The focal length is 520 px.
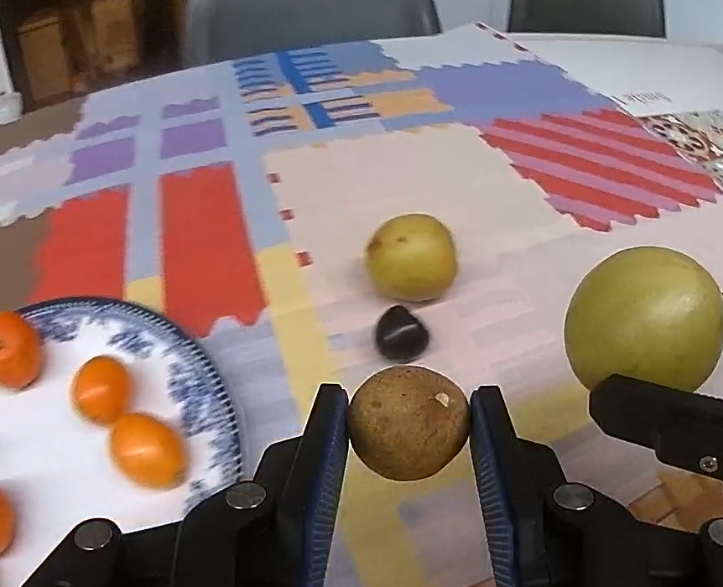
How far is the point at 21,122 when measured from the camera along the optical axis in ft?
1.629

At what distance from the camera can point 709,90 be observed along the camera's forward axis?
0.587 meters

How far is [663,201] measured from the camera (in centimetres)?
36.5

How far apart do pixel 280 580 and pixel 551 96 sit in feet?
1.810

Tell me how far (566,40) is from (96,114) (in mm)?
660

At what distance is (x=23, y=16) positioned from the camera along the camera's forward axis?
930 millimetres

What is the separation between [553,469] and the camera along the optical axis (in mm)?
87

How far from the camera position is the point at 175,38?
3.606 ft

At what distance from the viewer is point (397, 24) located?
666mm

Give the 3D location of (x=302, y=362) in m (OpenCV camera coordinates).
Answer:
(-0.030, 0.035, 0.259)

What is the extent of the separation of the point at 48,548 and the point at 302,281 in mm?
202

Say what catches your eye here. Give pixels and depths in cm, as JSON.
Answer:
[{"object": "patchwork cloth", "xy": [380, 170], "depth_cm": 38.8}, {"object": "blue-and-white plate", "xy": [195, 371], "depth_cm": 24.0}, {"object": "dark plum-like fruit", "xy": [401, 331], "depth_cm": 24.7}, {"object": "small brown fruit", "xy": [409, 423], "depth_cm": 10.7}]

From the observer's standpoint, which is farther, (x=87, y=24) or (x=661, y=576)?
(x=87, y=24)

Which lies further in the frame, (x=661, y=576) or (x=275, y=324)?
(x=275, y=324)

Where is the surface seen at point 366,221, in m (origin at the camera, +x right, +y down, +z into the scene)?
(0.003, -0.048, 0.343)

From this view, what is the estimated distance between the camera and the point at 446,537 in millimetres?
193

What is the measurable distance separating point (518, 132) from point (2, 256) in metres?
0.450

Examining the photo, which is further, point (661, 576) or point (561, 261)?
point (561, 261)
